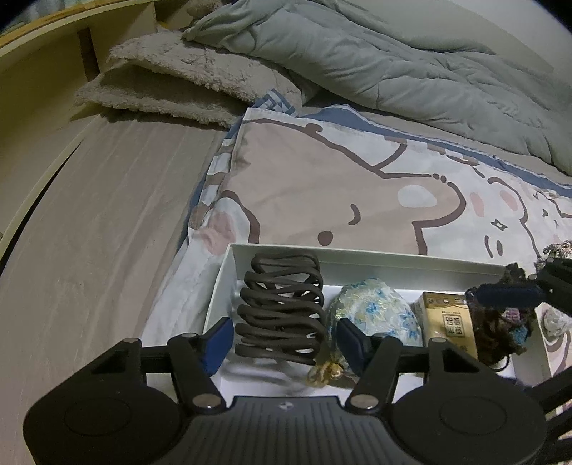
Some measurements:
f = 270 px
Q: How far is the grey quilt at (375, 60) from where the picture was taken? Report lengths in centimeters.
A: ~43.0 centimeters.
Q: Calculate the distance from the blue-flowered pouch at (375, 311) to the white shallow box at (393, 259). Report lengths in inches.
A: ~2.0 inches.
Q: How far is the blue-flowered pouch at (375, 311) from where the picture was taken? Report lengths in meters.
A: ~0.206 meters.
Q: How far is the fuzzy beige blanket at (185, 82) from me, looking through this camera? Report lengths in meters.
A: ~0.396 meters.
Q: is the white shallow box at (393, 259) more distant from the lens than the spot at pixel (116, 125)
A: No.
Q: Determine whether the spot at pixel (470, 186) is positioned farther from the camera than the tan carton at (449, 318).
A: Yes.
